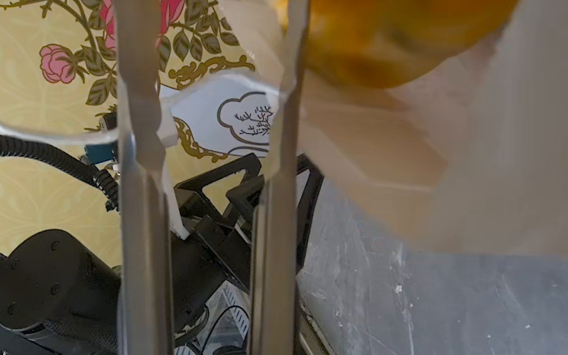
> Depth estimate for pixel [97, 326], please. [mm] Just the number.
194
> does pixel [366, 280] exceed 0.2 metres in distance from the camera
yes
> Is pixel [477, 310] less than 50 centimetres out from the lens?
yes
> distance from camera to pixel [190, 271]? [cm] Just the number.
26.0
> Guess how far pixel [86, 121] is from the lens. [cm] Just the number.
48.7
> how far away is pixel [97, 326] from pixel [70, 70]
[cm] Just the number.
36.3
